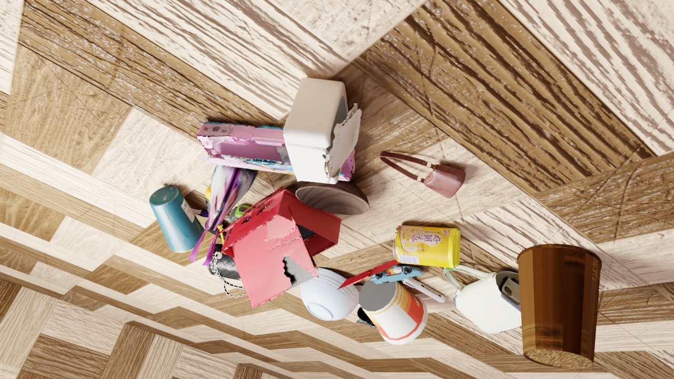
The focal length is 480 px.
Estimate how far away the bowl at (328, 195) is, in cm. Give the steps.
Opposite edges: (297, 197), (366, 197)
Real span ≈ 11.1 cm
Span in pixels = 366 - 297 = 69 px
Distance from the camera = focal length * real span / span in pixels = 480 * 11.1 / 69 = 77.2 cm
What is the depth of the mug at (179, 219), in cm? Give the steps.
Opposite edges: (163, 187), (192, 249)
Real span ≈ 13.6 cm
Span in pixels = sqrt((192 - 163)^2 + (249 - 187)^2) = 68 px
Distance from the camera = focal length * real span / span in pixels = 480 * 13.6 / 68 = 96.0 cm
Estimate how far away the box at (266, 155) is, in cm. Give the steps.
Opposite edges: (198, 140), (355, 159)
Real span ≈ 23.0 cm
Span in pixels = sqrt((355 - 198)^2 + (159 - 140)^2) = 158 px
Distance from the camera = focal length * real span / span in pixels = 480 * 23.0 / 158 = 69.9 cm
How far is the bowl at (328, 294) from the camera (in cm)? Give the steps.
Opposite edges: (311, 279), (348, 316)
Real span ≈ 12.3 cm
Span in pixels = sqrt((348 - 311)^2 + (316 - 279)^2) = 52 px
Distance from the camera = focal length * real span / span in pixels = 480 * 12.3 / 52 = 113.5 cm
